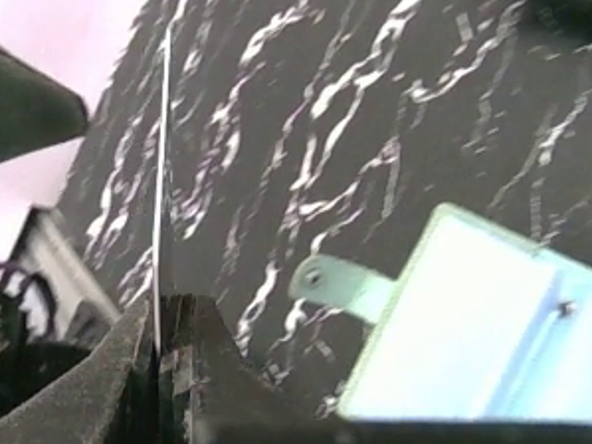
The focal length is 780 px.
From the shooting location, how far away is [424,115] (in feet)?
1.229

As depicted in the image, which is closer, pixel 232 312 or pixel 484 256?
pixel 484 256

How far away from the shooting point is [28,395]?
468 mm

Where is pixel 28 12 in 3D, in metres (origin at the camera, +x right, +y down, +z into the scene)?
(-0.249, -0.195, 0.703)

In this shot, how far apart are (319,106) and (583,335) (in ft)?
0.712

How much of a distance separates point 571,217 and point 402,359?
0.088 meters

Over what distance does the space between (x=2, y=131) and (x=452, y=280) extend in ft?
0.617

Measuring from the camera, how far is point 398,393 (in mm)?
327

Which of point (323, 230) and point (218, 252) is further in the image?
point (218, 252)

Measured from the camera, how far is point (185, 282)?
50.1cm

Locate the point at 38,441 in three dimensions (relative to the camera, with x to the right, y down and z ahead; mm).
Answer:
(-26, 22, 75)

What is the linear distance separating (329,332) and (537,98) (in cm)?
14.1

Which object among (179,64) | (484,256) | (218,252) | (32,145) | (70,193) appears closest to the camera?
(32,145)

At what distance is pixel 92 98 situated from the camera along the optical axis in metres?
0.751

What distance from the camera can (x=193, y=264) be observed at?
502mm

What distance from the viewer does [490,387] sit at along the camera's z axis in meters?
0.295

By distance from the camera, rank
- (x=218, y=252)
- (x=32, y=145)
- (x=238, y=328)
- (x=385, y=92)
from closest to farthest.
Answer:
(x=32, y=145) < (x=385, y=92) < (x=238, y=328) < (x=218, y=252)

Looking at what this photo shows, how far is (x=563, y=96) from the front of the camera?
31.7cm

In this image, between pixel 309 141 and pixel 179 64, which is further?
pixel 179 64

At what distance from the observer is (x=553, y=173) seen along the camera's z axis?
1.016ft

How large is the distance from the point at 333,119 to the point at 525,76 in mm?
121

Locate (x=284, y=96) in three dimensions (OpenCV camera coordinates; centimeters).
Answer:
(-0.8, -7.7, 47.8)

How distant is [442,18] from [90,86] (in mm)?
457
